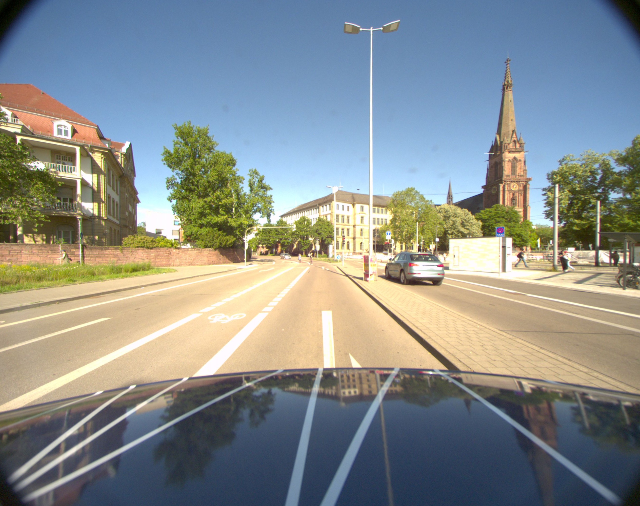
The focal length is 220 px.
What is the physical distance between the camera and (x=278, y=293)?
31.6 feet

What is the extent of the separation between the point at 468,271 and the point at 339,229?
60383 mm

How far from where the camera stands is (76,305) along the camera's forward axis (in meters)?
8.25

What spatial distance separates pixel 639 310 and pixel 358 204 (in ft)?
249

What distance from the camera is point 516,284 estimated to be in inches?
466

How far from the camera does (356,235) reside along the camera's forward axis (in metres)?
79.8

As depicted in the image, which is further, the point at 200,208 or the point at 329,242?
the point at 329,242

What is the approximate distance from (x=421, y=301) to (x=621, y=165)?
198 feet

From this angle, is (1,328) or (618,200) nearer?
(1,328)

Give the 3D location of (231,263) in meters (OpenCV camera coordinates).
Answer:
(-13.99, 1.16, 34.89)

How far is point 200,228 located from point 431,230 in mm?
59131

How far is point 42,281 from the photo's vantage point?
37.2 feet

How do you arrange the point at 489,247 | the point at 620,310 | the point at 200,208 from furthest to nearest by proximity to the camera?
the point at 200,208
the point at 489,247
the point at 620,310

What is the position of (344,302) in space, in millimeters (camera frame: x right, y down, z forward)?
(805, 1585, 7675)

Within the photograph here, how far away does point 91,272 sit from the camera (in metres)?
13.7

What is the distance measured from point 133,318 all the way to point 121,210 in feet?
150

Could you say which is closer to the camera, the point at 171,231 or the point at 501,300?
the point at 501,300

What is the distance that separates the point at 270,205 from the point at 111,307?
28.7m

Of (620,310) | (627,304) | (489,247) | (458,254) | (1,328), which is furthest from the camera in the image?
(458,254)

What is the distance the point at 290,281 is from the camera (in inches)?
533

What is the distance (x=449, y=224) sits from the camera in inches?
2465

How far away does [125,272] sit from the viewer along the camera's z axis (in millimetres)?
15895

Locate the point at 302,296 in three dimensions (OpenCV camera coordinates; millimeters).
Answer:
(-722, 1585, 8756)
